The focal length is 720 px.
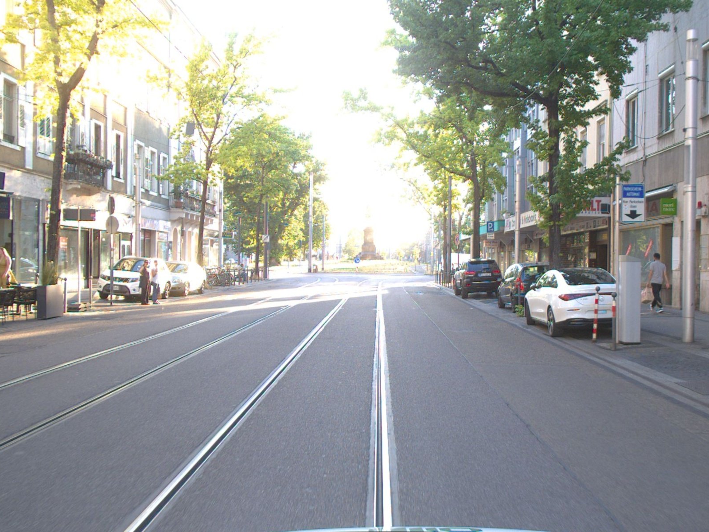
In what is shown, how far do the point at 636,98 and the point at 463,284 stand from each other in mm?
11331

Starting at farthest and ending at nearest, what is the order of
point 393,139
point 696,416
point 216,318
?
point 393,139
point 216,318
point 696,416

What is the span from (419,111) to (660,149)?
19.1m

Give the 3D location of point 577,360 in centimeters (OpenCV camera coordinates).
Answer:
(373, 150, 1181)

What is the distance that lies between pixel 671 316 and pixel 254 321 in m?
11.2

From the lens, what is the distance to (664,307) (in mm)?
20614

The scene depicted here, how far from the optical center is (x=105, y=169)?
34.0 meters

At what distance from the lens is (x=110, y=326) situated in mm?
16993

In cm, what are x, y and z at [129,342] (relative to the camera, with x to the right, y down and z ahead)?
(-419, 135, 1357)

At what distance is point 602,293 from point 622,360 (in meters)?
2.89

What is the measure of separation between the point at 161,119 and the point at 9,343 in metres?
33.3

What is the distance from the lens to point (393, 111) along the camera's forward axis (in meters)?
38.2

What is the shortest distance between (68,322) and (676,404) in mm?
14967

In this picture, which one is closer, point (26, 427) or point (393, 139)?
point (26, 427)

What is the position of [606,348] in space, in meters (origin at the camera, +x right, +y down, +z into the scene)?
(4.90, 1.53, 13.69)

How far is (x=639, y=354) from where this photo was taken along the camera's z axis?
12.7m

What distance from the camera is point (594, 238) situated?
31386 millimetres

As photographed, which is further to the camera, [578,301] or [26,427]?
[578,301]

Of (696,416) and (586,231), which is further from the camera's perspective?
(586,231)

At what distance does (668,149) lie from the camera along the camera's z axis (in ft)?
74.9

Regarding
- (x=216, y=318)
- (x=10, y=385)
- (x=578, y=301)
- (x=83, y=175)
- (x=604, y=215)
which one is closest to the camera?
(x=10, y=385)

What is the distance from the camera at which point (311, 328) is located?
55.1 ft

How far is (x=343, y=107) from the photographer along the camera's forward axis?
37.3 metres
